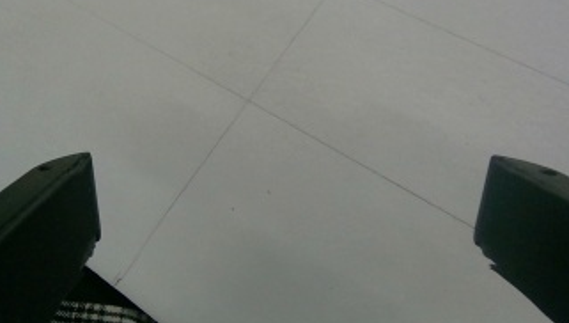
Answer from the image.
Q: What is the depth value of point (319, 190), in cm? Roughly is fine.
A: 19 cm
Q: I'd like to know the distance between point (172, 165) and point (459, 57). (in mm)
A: 162 mm
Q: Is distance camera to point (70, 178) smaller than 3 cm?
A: no
